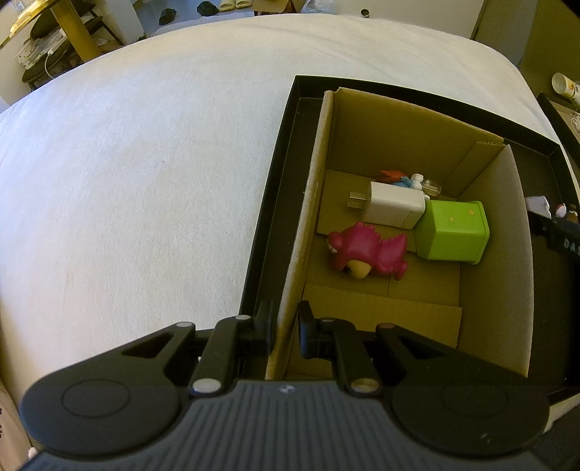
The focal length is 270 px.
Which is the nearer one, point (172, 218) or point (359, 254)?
point (359, 254)

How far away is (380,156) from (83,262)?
0.31 metres

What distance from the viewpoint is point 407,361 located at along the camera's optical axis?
66mm

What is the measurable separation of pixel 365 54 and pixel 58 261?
1.619ft

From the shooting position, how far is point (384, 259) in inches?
7.04

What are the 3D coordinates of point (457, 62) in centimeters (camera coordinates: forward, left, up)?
(30.4, -28.0, 29.7)

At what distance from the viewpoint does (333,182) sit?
0.23 metres

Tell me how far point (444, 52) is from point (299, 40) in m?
0.25

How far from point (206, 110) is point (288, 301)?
0.893 ft

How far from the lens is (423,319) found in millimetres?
182

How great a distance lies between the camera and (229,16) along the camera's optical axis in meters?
1.09

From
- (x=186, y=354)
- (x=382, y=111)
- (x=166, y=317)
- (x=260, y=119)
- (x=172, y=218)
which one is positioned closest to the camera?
(x=186, y=354)

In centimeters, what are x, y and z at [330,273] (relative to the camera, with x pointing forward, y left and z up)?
(20.2, -3.3, -2.3)

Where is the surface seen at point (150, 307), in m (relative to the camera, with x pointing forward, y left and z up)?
(0.215, 0.121, -0.057)

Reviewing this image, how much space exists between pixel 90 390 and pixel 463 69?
1.704 ft

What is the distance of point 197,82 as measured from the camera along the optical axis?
31.3cm

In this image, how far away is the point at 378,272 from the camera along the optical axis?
187 millimetres

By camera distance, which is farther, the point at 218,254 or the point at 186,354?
the point at 218,254

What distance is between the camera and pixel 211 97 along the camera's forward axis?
0.976ft

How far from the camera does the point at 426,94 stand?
0.804 ft

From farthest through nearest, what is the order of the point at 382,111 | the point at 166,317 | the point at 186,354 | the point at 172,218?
the point at 172,218, the point at 166,317, the point at 382,111, the point at 186,354

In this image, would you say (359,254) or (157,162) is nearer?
(359,254)

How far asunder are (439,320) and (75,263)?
0.36 m
